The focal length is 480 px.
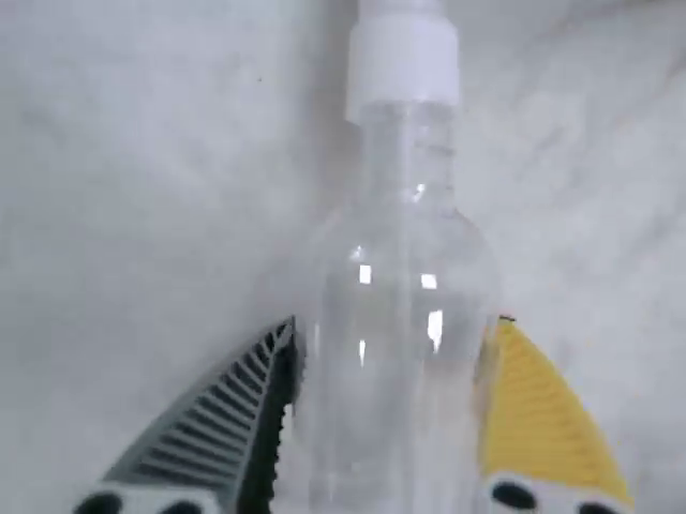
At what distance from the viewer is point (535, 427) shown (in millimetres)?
110

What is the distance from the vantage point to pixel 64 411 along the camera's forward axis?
13.8cm

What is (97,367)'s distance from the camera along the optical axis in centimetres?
13.5

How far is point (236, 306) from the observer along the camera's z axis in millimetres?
131

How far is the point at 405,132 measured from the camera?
0.122 meters

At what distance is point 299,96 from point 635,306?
10.3 centimetres

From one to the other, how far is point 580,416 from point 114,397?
122 millimetres

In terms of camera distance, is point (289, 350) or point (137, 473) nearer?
point (137, 473)

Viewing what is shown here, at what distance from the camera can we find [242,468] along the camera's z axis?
10.1cm

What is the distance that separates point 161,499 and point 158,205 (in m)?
0.070

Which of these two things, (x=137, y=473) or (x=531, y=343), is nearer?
(x=137, y=473)

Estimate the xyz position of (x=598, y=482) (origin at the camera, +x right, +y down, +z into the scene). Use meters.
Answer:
(0.050, 0.043, 0.095)

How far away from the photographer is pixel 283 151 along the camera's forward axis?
0.403 feet

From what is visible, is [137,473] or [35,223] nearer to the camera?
[137,473]

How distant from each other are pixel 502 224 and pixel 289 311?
6.0cm

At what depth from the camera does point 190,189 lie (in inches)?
4.92

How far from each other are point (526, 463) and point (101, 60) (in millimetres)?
135

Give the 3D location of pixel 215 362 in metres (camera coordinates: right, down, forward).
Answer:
(-0.035, 0.028, 0.134)

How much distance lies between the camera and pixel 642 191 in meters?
0.123

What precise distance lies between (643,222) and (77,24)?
0.149 metres

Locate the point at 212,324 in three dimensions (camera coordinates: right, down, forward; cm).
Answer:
(-3.6, 1.7, 13.2)
